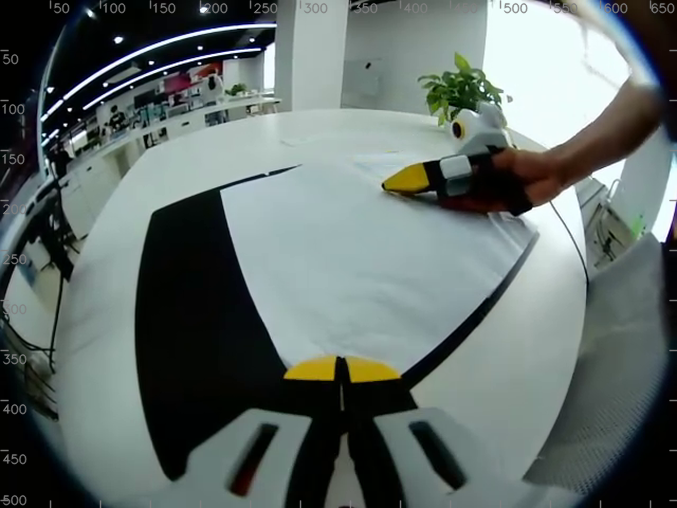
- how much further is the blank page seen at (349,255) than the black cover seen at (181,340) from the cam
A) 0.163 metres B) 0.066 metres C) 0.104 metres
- B
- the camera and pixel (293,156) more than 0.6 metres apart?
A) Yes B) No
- B
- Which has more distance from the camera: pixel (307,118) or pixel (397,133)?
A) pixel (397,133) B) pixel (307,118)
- B
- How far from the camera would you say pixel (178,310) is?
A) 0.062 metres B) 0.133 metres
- B
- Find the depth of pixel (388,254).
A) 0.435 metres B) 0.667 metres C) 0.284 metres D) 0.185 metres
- D
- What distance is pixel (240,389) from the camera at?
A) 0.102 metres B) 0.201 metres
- A
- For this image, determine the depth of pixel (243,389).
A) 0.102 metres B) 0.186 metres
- A
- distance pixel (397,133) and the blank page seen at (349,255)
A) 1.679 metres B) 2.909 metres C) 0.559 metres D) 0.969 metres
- C
